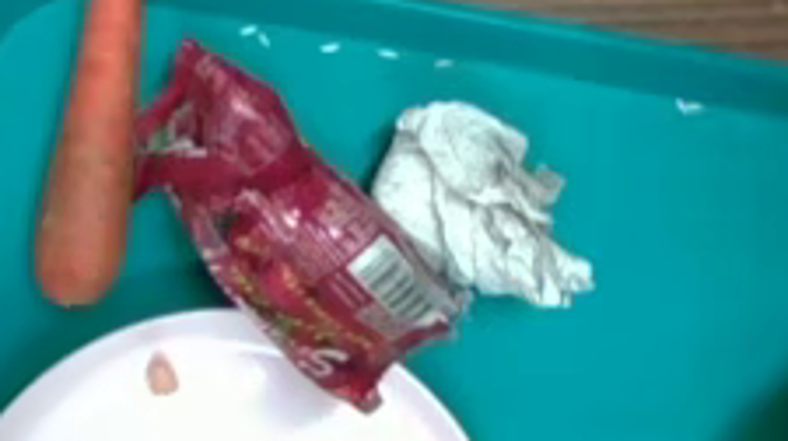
**So that the arms' paths don't cross, which object should the right-hand arm in the image handle, the white tissue or the red wrapper?
(A) the red wrapper
(B) the white tissue**
B

**Measured horizontally, which is nearer the left border of the photo: the white tissue or the red wrapper?
(A) the white tissue
(B) the red wrapper**
B

**If the photo is trimmed a little at a time from the top, which of the white tissue or the red wrapper gets cut off first?
(A) the white tissue
(B) the red wrapper**
A

**In top-left-origin pixel coordinates, would checking whether the y of the red wrapper is below the y of the white tissue numerically return true?
(A) no
(B) yes**
A

